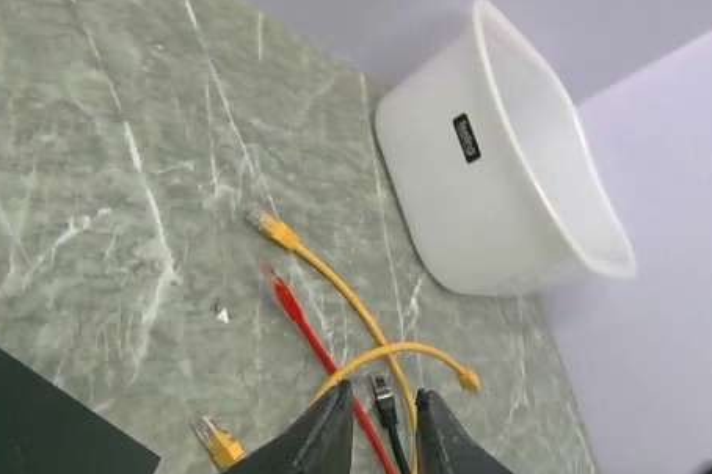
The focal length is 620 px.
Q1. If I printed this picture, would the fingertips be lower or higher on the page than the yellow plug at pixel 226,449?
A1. In the picture, the fingertips appear higher than the yellow plug at pixel 226,449.

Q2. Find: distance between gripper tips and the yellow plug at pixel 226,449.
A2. 19.7 cm, roughly.

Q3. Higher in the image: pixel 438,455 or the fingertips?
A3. In the image, the fingertips appear higher than pixel 438,455.

